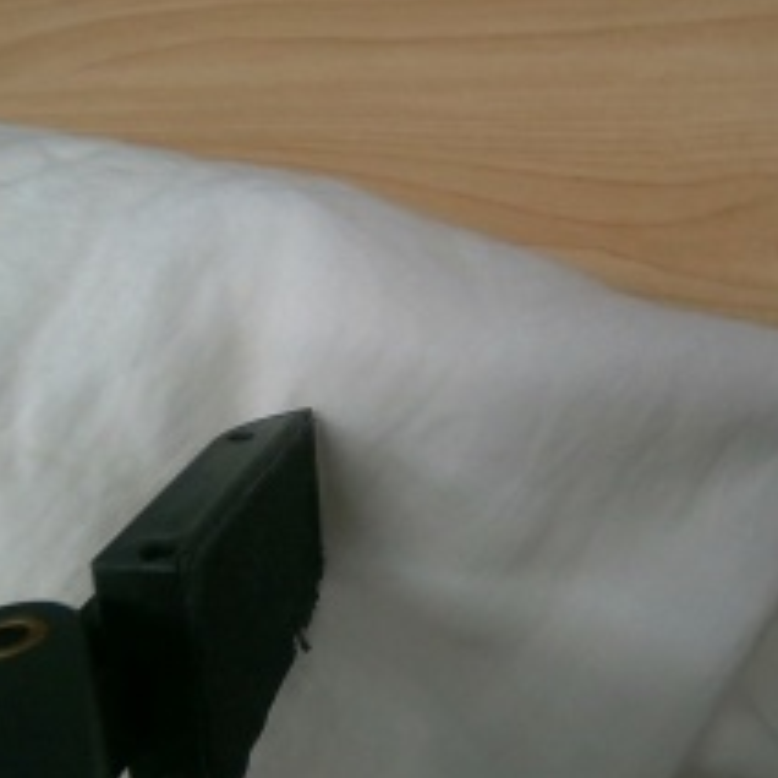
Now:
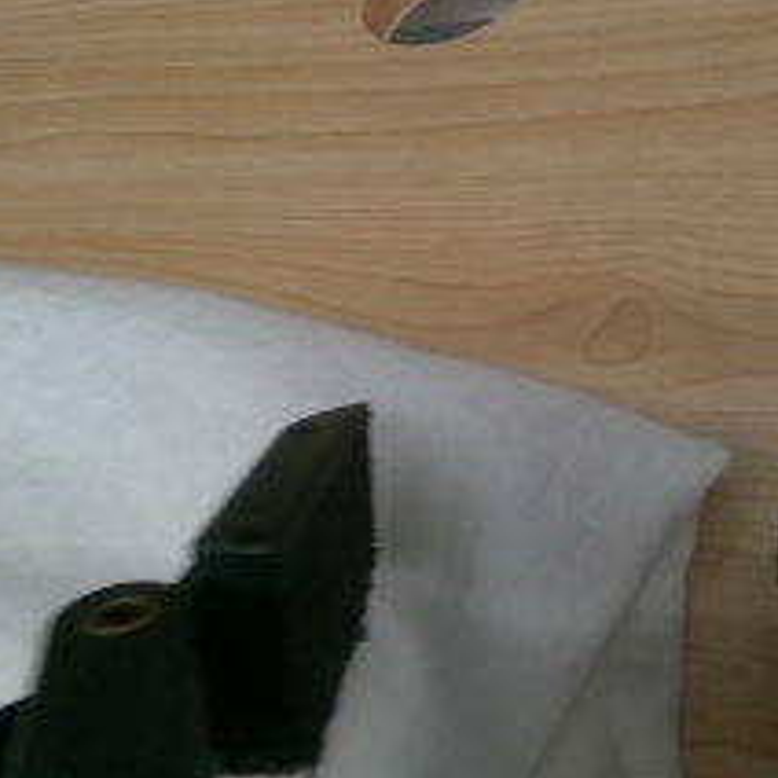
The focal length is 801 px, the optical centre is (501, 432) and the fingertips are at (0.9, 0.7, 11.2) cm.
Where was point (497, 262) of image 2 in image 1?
[678, 160]
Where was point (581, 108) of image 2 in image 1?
[763, 9]
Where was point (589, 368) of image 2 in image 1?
out of view
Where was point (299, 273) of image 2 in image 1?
[463, 171]
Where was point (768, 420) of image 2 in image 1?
out of view
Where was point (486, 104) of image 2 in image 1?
[658, 7]
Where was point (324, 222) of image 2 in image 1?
[488, 121]
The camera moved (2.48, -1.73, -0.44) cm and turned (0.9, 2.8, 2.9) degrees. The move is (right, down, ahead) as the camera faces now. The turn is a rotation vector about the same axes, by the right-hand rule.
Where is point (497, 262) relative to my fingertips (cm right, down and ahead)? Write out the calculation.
Match in image 1: (678, 160)
Lens distortion: small
With the camera's turn undone = (678, 160) rotated by (-0.9, -2.8, -2.9) degrees = (623, 169)
Parallax in x = 623 - 497 = 126 px
Pixels from centre = 623 - 501 = 122 px
Depth = (focal length * move right - pixels from centre * move ahead) / parallax = (801 * 2.48 - 122 * (-0.44)) / 126 = (1986.48 - (-53.68)) / 126 = 2040.16 / 126 = 16.2 cm
Right of the camera = (x - centre x) * depth / focal length = (497 - 501) * 16.2 / 801 = -0.1 cm
Down from the camera = (y - centre y) * depth / focal length = (262 - 432) * 16.2 / 801 = -3.4 cm
From the fingertips = (right, down, depth) - fingertips = (-0.1, -3.4, 16.2) - (0.9, 0.7, 11.2) = (-1.0, -4.1, 5.0) cm
Would closing now pinch that exact spot? no
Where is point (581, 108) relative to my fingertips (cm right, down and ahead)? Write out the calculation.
Match in image 1: (763, 9)
Lens distortion: small
With the camera's turn undone = (763, 9) rotated by (-0.9, -2.8, -2.9) degrees = (698, 19)
Parallax in x = 698 - 581 = 117 px
Pixels from centre = 698 - 501 = 197 px
Depth = (focal length * move right - pixels from centre * move ahead) / parallax = (801 * 2.48 - 197 * (-0.44)) / 117 = (1986.48 - (-86.68)) / 117 = 2073.16 / 117 = 17.7 cm
Right of the camera = (x - centre x) * depth / focal length = (581 - 501) * 17.7 / 801 = 1.8 cm
Down from the camera = (y - centre y) * depth / focal length = (108 - 432) * 17.7 / 801 = -7.2 cm
From the fingertips = (right, down, depth) - fingertips = (1.8, -7.2, 17.7) - (0.9, 0.7, 11.2) = (0.9, -7.9, 6.5) cm
Would closing now pinch that exact spot? no
